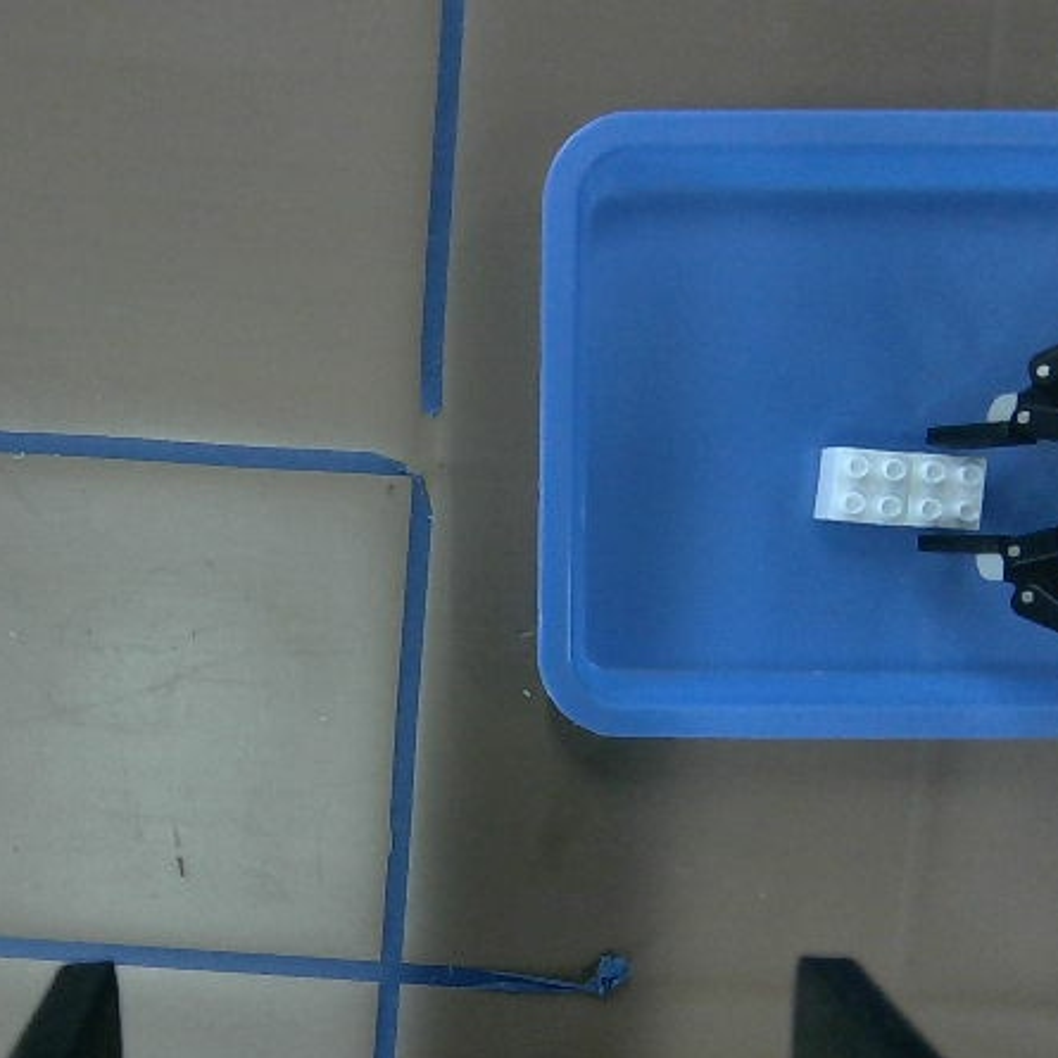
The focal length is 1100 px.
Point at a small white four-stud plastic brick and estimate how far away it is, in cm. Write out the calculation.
Location: (890, 488)
Edge pixels: (818, 482), (982, 494)
Size in pixels = √((982 − 818)² + (494 − 482)²) = 164 px
True size ≈ 7.0 cm
Distance from the camera = focal length × true size ÷ size in pixels = 1100 × 7.0 ÷ 164 = 47.0 cm
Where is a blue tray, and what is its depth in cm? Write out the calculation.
Location: (781, 284)
Edge pixels: (835, 112), (835, 735)
Size in pixels = 735 − 112 = 623 px
True size ≈ 26.3 cm
Distance from the camera = focal length × true size ÷ size in pixels = 1100 × 26.3 ÷ 623 = 46.4 cm
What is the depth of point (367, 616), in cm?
51.1
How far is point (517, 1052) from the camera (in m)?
0.526
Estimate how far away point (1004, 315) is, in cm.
49.1
